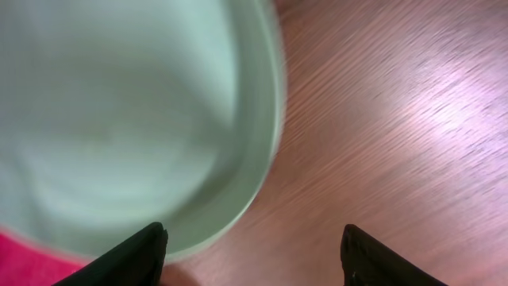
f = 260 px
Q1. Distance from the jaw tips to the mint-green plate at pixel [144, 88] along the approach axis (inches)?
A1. 2.1 in forward.

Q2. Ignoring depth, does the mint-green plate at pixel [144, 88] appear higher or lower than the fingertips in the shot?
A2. In the shot, the mint-green plate at pixel [144, 88] appears higher than the fingertips.

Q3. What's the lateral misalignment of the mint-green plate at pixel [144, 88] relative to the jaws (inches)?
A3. Something like 2.1 in to the left.

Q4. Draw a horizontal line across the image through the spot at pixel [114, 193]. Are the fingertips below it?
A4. Yes.

